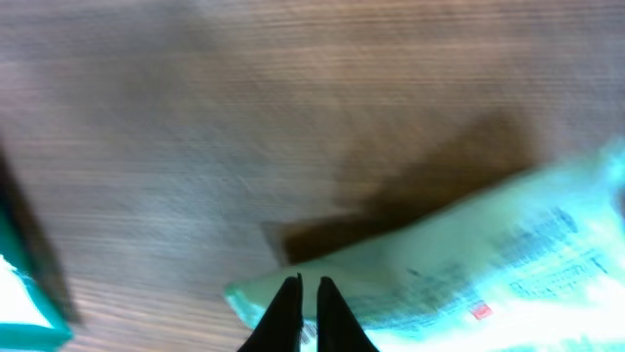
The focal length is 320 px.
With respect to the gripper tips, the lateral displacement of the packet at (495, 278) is 0.056 m to the right.
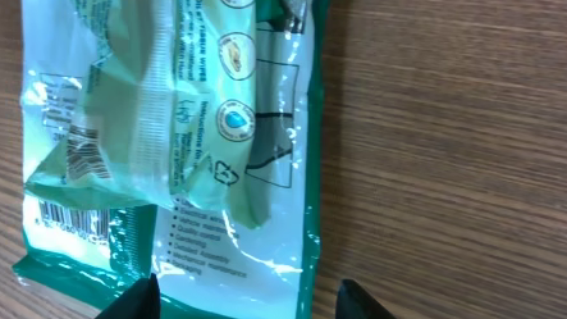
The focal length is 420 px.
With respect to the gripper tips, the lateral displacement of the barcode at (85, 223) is 0.068 m to the left.
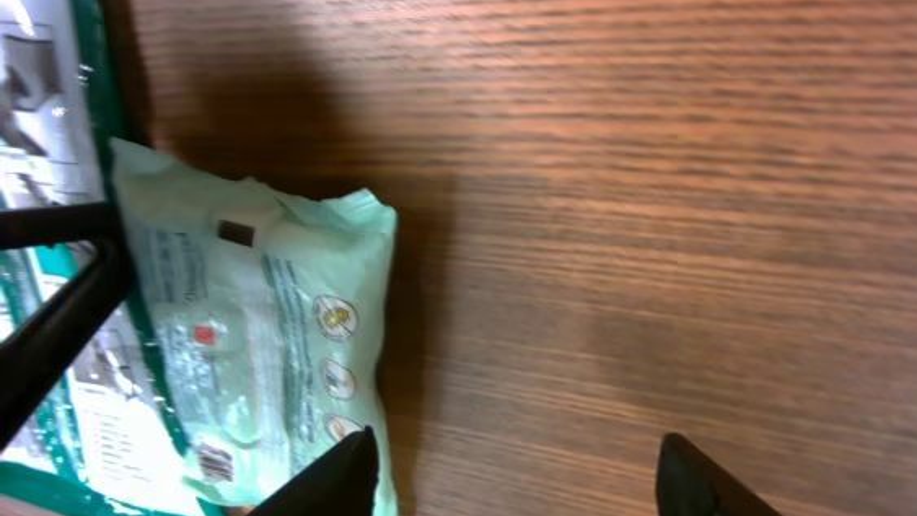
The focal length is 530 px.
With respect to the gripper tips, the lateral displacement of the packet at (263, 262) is 0.066 m to the left.
